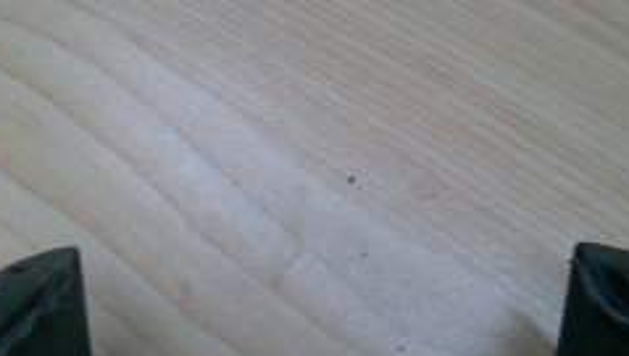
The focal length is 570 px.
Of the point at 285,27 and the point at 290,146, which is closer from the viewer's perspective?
the point at 290,146

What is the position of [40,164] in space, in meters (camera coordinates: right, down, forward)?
(-0.058, -0.003, 0.118)

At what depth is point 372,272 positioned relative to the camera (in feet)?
0.35

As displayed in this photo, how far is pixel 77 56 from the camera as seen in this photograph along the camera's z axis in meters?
0.14

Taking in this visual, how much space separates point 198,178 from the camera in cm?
11.8

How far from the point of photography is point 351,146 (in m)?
0.12

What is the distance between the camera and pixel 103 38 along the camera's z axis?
13.9 cm

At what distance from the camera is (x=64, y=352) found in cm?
7.4

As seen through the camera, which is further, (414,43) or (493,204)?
(414,43)

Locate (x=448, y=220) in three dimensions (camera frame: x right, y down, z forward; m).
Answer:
(0.026, 0.009, 0.116)

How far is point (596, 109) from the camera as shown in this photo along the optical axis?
0.13m

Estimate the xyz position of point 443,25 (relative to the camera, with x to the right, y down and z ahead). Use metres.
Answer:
(0.031, -0.037, 0.147)

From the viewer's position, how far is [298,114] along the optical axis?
0.423ft

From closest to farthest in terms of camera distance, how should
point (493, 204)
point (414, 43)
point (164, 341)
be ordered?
point (164, 341) < point (493, 204) < point (414, 43)

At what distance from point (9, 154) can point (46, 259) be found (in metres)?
0.05

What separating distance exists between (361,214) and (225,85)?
0.147ft

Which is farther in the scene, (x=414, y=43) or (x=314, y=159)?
(x=414, y=43)

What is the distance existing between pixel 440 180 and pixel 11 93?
98mm

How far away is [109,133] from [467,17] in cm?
9.1

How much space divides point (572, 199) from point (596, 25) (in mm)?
54

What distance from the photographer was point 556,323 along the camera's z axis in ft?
0.34

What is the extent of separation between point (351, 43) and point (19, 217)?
85mm

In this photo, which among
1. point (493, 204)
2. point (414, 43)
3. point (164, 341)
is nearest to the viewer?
point (164, 341)
